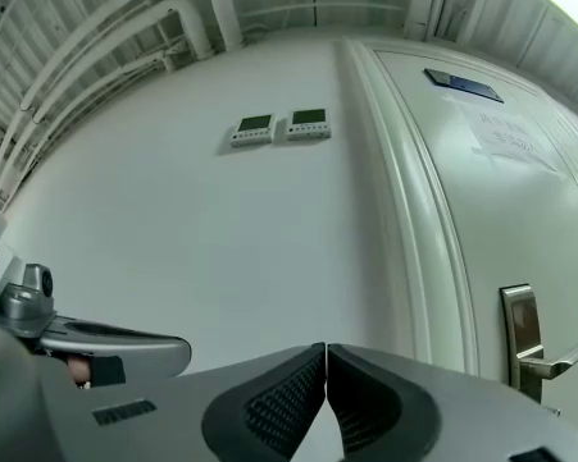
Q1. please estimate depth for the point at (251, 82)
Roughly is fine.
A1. roughly 526 mm

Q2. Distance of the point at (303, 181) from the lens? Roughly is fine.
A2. roughly 313 mm

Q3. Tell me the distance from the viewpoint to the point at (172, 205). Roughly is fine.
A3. roughly 348 mm

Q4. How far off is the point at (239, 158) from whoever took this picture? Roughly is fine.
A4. roughly 367 mm

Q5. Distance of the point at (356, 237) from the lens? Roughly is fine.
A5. roughly 253 mm

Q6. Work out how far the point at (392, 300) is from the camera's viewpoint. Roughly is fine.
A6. roughly 206 mm

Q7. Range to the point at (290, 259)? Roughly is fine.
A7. roughly 258 mm

